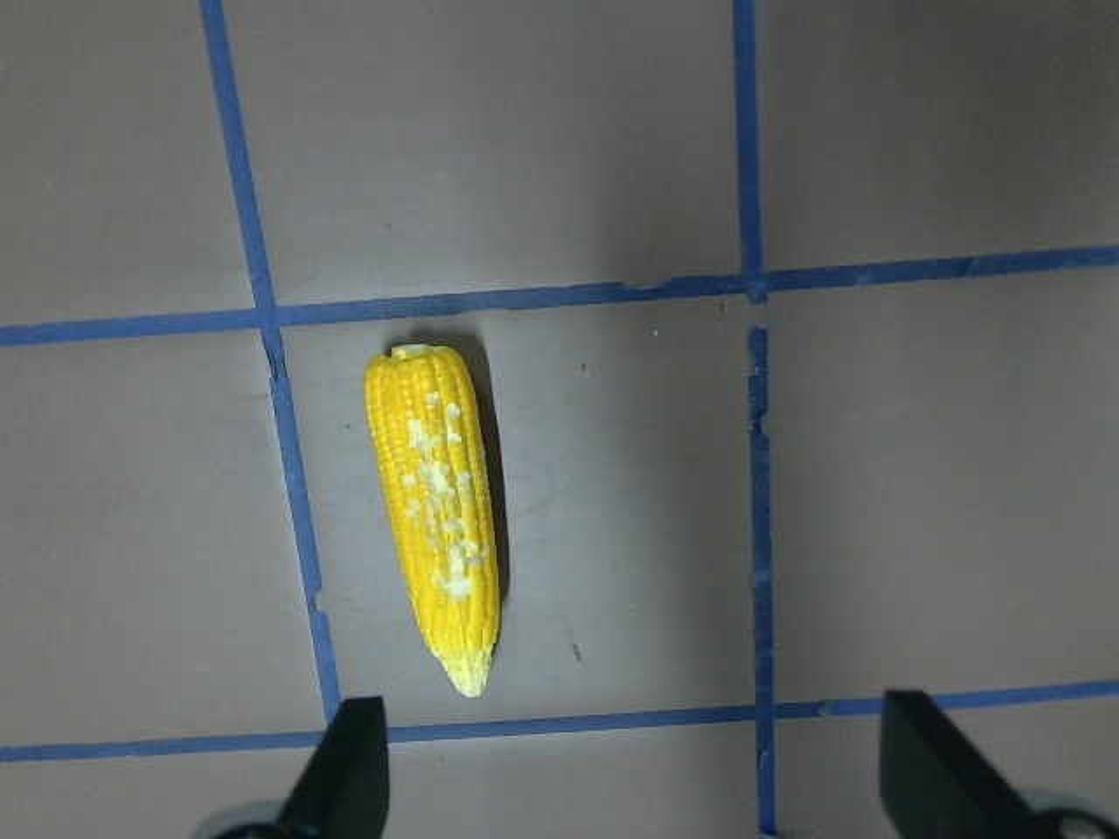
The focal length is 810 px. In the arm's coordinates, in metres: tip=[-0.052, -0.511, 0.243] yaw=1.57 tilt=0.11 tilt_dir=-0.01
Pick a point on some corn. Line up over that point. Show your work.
Corn: pixel (422, 406)
Spot straight below the gripper: (591, 425)
Gap right in the image: about -0.076 m
Gap up in the image: about 0.021 m
Image right, in the arm's axes = (cos(yaw), sin(yaw)) = (cos(1.57), sin(1.57)) = (0.001, 1.000)
Image up, in the arm's axes = (-sin(yaw), cos(yaw)) = (-1.000, 0.001)
Move = gap right * image right + gap up * image up = -0.076 * (0.001, 1.000) + 0.021 * (-1.000, 0.001) = (-0.021, -0.076) m
Target = tip + move = (-0.052, -0.511) + (-0.021, -0.076) = (-0.073, -0.587) m
Distance to move = sqrt((-0.021)^2 + (-0.076)^2) = 0.079 m
Already lined up (within 0.02 m)? 0.079 >= 0.02, so no
